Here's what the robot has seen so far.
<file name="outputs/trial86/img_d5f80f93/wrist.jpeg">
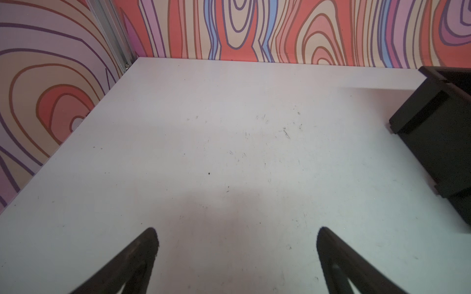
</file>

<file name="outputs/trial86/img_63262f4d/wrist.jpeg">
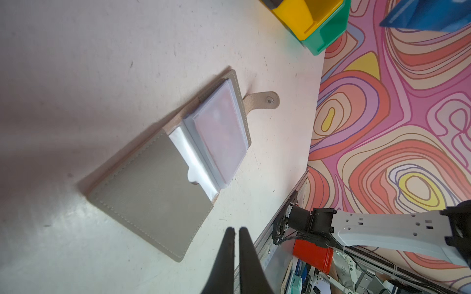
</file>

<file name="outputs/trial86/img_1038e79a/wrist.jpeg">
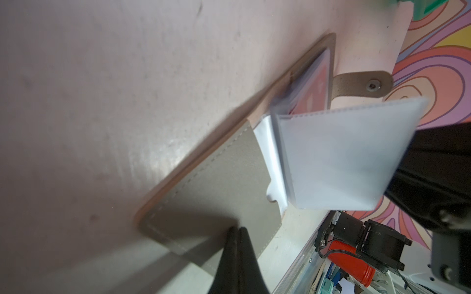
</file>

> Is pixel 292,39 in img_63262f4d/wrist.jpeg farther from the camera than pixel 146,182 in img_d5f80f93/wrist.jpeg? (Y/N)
Y
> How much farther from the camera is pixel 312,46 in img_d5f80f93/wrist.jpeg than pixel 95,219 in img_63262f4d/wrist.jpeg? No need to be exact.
282 mm
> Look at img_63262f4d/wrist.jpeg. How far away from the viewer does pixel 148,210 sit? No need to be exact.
124 mm
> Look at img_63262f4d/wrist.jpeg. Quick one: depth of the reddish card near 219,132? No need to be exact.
164 mm
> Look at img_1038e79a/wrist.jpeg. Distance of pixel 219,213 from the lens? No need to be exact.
81 mm
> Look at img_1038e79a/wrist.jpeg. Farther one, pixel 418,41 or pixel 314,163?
pixel 418,41
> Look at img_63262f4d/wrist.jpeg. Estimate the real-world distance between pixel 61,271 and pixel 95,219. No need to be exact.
28 mm
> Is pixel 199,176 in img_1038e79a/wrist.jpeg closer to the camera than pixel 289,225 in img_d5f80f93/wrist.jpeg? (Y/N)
Y
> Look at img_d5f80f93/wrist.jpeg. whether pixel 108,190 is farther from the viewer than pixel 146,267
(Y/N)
Y
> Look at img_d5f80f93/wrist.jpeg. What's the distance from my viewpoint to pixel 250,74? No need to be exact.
344 mm
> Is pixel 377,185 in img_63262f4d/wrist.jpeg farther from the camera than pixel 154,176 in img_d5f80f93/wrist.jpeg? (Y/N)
Y
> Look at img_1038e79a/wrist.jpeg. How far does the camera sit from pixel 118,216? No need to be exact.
53 mm
